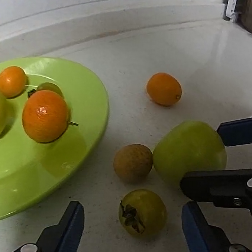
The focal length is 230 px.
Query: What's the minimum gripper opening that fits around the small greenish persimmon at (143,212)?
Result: About 3.0 centimeters
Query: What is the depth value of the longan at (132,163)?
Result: About 15.1 centimeters
